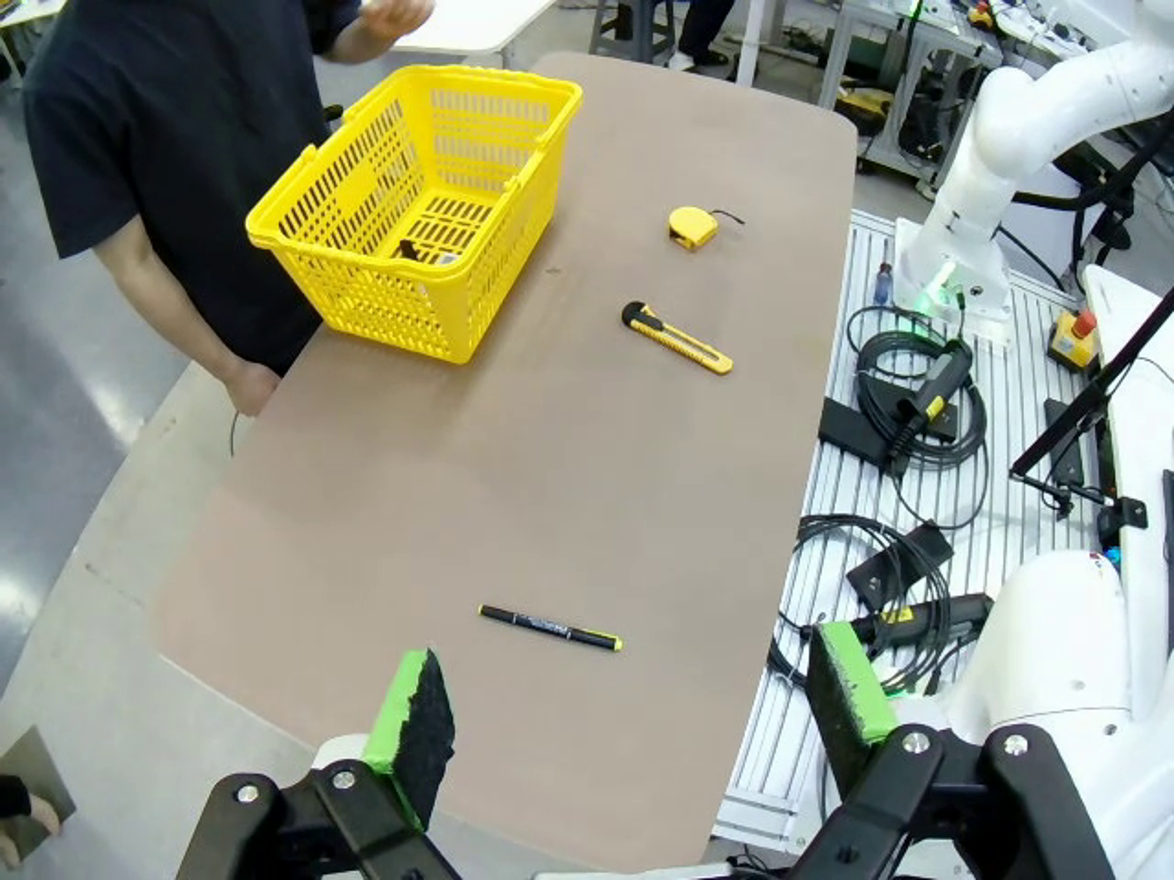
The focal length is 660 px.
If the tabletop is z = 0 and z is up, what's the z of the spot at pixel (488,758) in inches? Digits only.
0
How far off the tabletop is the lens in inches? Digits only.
23
